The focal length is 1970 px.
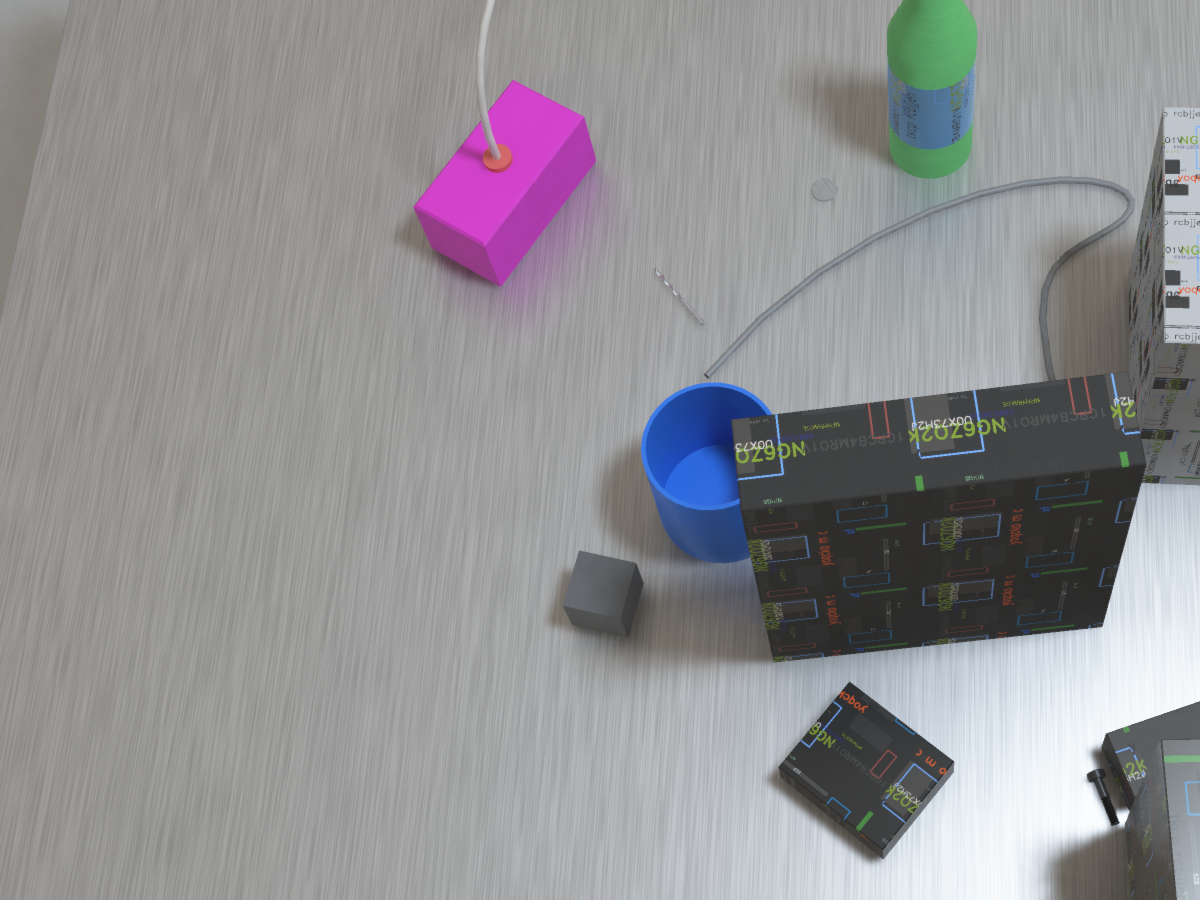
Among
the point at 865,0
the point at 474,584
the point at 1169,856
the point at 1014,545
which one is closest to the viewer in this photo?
the point at 1169,856

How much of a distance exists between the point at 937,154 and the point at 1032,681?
385 mm

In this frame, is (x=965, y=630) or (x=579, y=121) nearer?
(x=965, y=630)

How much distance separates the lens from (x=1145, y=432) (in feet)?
4.091

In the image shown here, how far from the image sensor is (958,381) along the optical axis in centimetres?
137.1

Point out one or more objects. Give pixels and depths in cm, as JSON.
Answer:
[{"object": "block", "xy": [603, 593], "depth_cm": 130.4}, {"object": "mug", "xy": [699, 468], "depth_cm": 136.9}]

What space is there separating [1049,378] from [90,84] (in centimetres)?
79.2

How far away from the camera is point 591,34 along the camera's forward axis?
5.027ft

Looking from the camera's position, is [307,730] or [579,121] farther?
[579,121]

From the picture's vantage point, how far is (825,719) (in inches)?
49.58

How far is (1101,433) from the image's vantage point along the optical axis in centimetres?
104.9

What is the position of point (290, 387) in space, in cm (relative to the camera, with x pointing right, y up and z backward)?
(-22.7, 4.6, -144.6)

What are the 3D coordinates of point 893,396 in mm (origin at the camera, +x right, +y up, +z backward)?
(204, 37, -1373)

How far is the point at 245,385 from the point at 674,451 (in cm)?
33.2

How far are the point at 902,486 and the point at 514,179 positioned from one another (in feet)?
1.555

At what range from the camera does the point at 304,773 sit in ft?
4.351

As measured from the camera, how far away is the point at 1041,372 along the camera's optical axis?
1364 millimetres

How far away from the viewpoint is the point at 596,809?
4.223 feet
